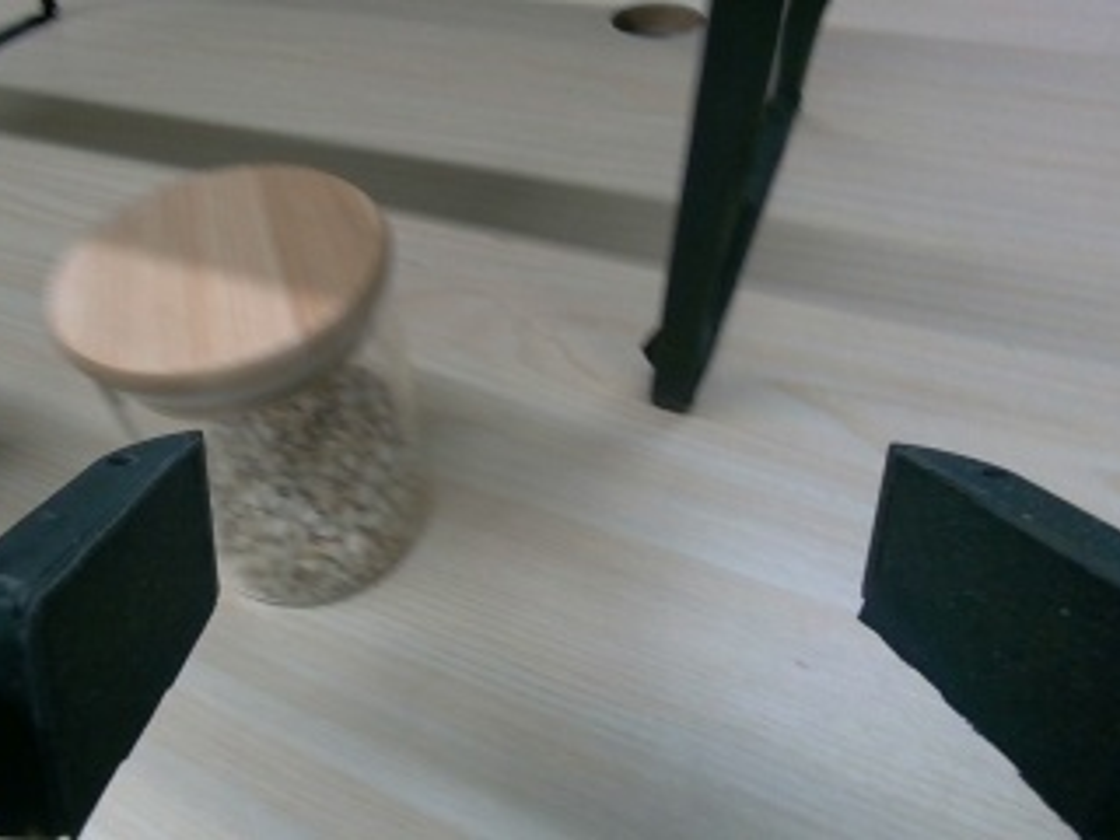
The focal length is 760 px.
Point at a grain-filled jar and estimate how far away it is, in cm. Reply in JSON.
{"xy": [218, 316], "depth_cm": 13.6}
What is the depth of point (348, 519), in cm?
18.6
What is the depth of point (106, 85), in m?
0.411
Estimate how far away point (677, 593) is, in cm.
18.8
